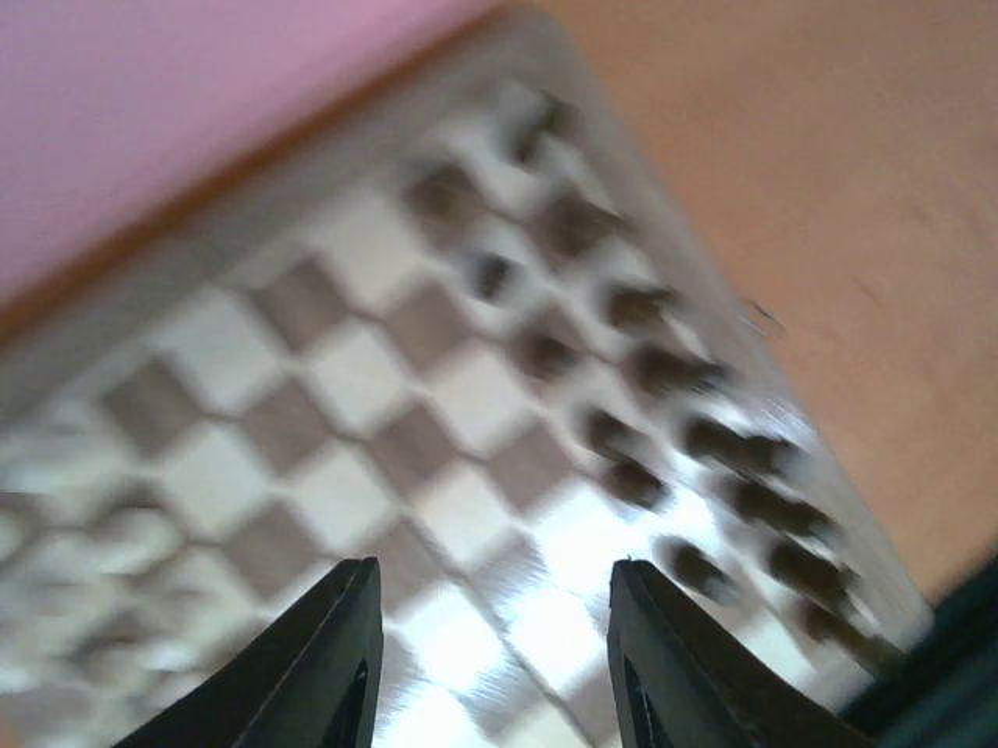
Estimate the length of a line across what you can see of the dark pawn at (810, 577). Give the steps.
True size ≈ 1.4 cm
Endpoints: (802, 593), (821, 557)
Apparent size = √((821 - 802)² + (593 - 557)²) = 41 px
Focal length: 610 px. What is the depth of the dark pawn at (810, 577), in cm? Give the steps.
Distance = focal length · true size / apparent size = 610 · 1.4 / 41 = 20.8 cm
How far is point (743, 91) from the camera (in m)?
0.249
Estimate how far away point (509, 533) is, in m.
0.217
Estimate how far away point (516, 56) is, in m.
0.210
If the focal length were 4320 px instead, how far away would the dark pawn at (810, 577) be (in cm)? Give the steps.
Distance = focal length · true size / apparent size = 4320 · 1.4 / 41 = 147.5 cm
